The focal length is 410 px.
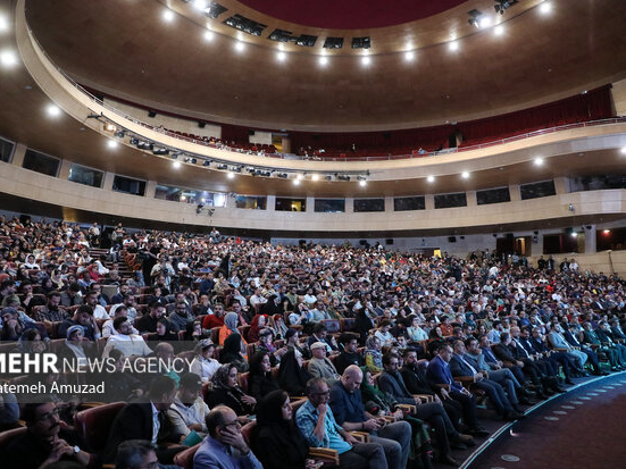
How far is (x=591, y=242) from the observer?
16.0m

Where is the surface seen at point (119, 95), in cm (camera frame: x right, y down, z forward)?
(-803, -576, 1676)

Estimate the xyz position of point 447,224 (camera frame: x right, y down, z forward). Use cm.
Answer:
(581, -44, 1788)

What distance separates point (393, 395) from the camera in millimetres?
3616

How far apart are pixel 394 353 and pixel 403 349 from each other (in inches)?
33.1

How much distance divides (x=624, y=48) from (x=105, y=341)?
18.6 meters

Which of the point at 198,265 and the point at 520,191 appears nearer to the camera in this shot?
the point at 198,265

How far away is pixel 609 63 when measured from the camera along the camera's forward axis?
15.5 metres

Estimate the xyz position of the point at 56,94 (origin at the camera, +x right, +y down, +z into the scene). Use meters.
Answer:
(-6.09, -3.31, 9.51)

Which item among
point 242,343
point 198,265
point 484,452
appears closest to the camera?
point 484,452

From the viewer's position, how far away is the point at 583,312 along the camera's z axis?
8.84 metres

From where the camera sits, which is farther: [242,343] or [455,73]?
[455,73]

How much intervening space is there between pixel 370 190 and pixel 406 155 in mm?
2172

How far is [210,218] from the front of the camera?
17543mm

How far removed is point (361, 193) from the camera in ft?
61.9

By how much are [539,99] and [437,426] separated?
18554mm

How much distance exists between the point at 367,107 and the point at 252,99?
537cm

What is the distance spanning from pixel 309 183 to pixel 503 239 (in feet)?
29.3

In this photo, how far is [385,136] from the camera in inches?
816

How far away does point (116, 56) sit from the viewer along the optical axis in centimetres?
1443

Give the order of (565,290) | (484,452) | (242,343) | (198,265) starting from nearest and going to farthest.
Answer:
(484,452) < (242,343) < (198,265) < (565,290)

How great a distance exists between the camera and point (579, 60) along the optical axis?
50.5ft

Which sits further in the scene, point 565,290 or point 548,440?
point 565,290
